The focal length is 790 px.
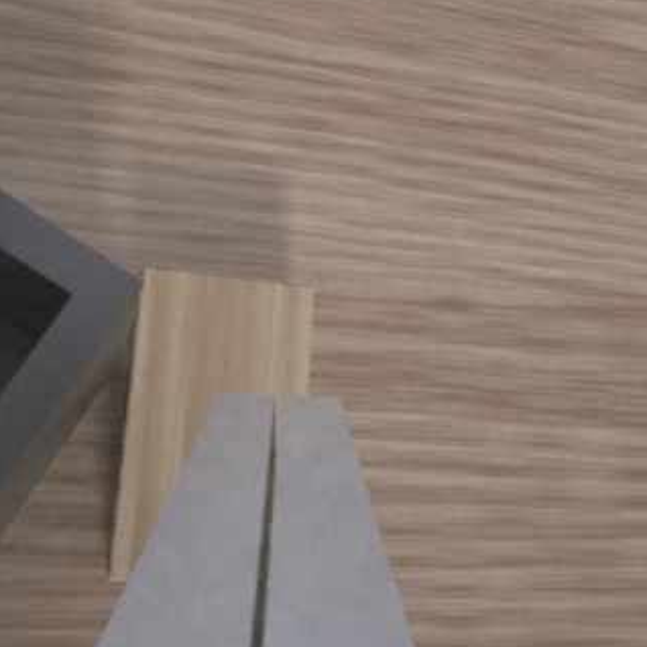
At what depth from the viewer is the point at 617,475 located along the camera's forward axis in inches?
8.25

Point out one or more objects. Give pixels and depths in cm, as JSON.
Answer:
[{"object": "block", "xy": [186, 375], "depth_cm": 16.1}]

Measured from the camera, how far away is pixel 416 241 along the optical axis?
0.671 feet

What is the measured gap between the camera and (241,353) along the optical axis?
0.165 metres

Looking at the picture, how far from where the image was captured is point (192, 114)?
19.3cm

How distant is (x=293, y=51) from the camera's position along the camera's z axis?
204 millimetres

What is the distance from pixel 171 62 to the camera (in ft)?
0.636

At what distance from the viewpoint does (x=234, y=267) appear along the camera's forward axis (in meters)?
0.190
